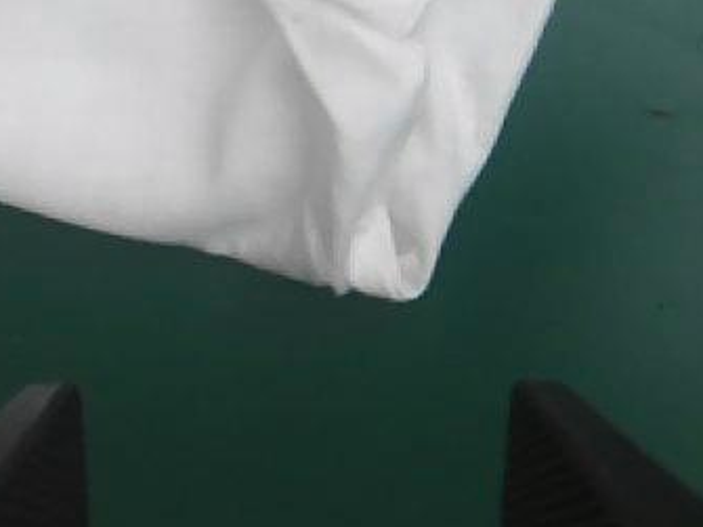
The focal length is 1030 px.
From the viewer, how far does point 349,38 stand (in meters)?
0.180

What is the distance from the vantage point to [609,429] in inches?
4.29

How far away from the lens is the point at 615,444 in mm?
106

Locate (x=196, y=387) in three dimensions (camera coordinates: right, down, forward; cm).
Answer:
(-3.3, 2.6, 22.2)

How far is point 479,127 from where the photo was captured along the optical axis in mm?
196

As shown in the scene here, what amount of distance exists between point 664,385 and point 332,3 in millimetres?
100

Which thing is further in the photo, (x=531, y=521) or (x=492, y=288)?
(x=492, y=288)

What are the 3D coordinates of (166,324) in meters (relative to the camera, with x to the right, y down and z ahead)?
(-0.039, 0.013, 0.218)

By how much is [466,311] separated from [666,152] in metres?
0.049

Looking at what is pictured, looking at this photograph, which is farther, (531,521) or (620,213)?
(620,213)

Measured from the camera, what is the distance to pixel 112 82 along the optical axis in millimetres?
200

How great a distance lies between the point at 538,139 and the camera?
0.655 ft

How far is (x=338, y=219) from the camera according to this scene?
19.9cm

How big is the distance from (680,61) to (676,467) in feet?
0.265

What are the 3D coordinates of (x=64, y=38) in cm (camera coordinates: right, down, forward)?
(-5.6, -4.4, 19.8)

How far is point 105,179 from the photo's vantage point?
0.674 feet

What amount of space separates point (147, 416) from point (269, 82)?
79 mm

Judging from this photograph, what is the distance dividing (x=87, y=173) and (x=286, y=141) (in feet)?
0.136

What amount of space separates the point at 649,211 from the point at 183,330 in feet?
0.316

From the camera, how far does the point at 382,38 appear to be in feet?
0.599

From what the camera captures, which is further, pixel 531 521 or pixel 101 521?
pixel 101 521
